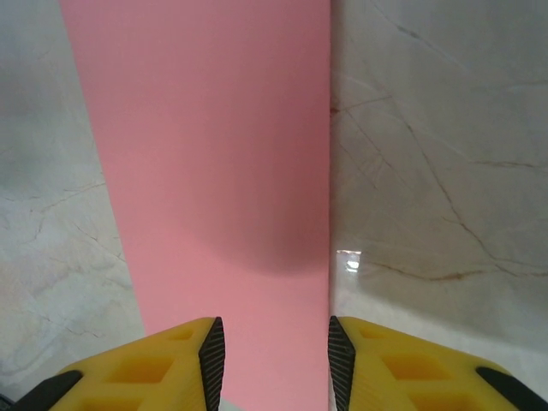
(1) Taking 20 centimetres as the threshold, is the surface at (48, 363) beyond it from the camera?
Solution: Yes
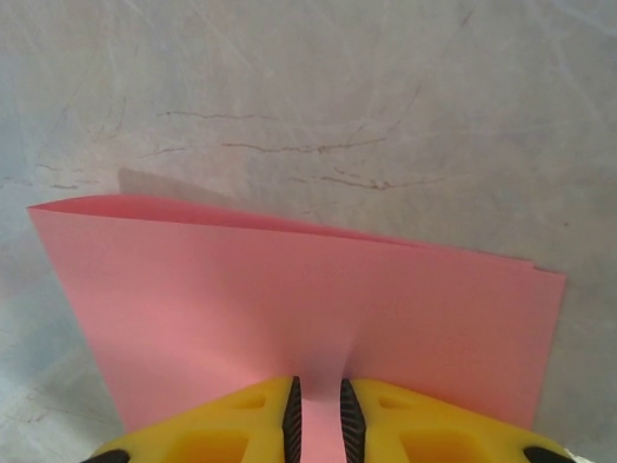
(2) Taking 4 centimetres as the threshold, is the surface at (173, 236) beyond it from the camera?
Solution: Yes
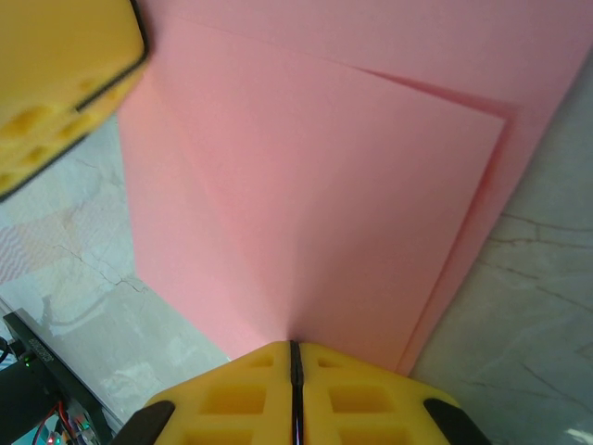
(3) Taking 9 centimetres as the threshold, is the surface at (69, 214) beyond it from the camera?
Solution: Yes
